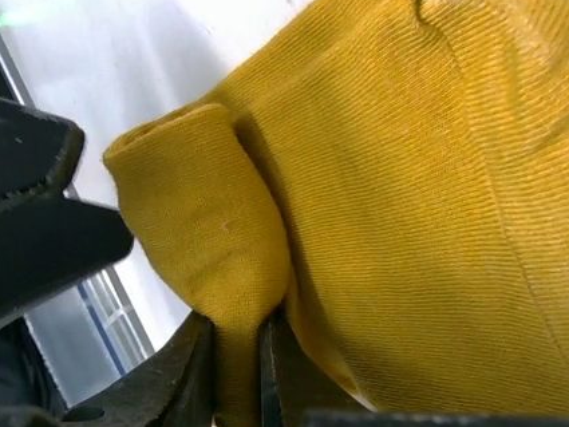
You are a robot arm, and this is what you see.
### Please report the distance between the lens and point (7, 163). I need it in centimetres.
9.1 cm

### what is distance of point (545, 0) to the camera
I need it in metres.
0.066 m

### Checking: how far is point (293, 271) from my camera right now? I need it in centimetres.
12.8 cm

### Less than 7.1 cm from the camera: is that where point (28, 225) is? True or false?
false

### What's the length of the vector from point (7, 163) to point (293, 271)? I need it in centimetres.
6.7 cm

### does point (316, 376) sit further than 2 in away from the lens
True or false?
true

